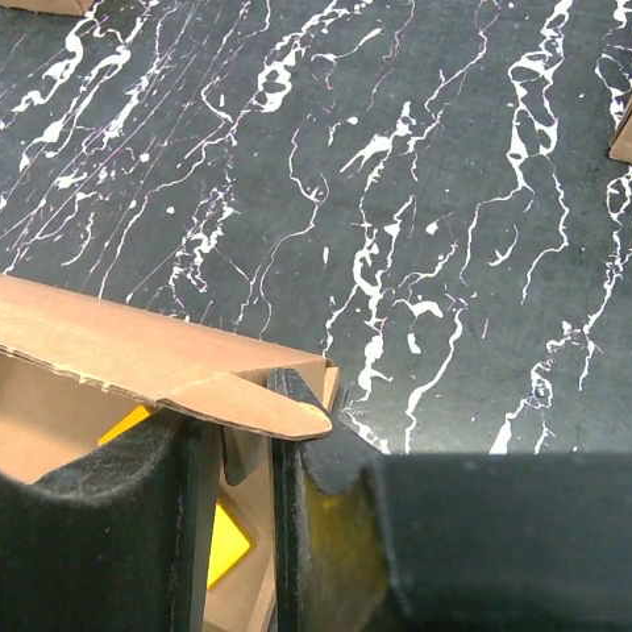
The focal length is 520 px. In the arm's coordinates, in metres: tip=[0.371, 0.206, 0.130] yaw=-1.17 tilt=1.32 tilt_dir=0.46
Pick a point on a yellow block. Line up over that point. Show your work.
Yellow block: pixel (231, 545)
Going straight down, the gripper lands at: (301, 450)
Gap right in the image ~ -0.030 m
Gap up in the image ~ -0.043 m
Image right, in the arm's axes = (cos(yaw), sin(yaw)) = (cos(-1.17), sin(-1.17)) = (0.390, -0.921)
Image up, in the arm's axes = (-sin(yaw), cos(yaw)) = (0.921, 0.390)
Move = gap right * image right + gap up * image up = -0.030 * (0.390, -0.921) + (-0.043) * (0.921, 0.390) = (-0.051, 0.011) m
New position = tip + move = (0.371, 0.206) + (-0.051, 0.011) = (0.320, 0.217) m
Distance to move = sqrt((-0.051)**2 + 0.011**2) = 0.052 m
Lined up before moving (within 0.02 m)? 0.052 >= 0.02, so no
